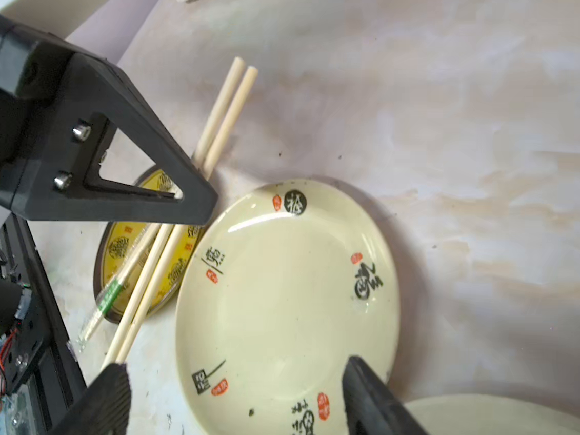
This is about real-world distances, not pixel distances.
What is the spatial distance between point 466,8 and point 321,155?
0.424 ft

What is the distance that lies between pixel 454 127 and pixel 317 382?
0.15 m

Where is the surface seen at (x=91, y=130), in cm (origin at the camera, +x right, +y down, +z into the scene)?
(-8.3, -3.4, 13.0)

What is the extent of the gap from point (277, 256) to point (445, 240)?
0.10 m

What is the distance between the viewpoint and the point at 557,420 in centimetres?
13.9

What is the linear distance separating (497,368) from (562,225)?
0.07 m

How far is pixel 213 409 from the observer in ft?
0.69

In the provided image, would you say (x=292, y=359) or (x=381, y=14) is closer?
(x=292, y=359)

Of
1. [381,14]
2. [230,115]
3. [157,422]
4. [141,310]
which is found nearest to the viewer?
[230,115]

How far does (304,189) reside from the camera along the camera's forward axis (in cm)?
23.3

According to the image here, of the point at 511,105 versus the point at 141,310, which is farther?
the point at 511,105

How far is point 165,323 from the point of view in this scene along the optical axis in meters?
0.27

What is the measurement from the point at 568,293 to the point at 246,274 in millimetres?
164

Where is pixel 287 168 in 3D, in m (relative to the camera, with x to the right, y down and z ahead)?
(-0.004, -0.037, 0.270)

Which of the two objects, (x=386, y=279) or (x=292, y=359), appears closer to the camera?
(x=386, y=279)

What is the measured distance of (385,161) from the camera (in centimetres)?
22.8

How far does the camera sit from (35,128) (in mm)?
118

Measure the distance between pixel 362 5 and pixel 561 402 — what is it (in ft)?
0.91

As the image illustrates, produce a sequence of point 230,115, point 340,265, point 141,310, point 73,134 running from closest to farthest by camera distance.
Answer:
point 73,134, point 230,115, point 141,310, point 340,265

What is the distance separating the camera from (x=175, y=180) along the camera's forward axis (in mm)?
146

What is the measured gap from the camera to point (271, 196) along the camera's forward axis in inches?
9.71

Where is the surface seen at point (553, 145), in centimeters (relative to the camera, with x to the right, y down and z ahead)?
(12.4, -3.3, 18.6)

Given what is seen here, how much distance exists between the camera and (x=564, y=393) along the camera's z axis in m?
0.15
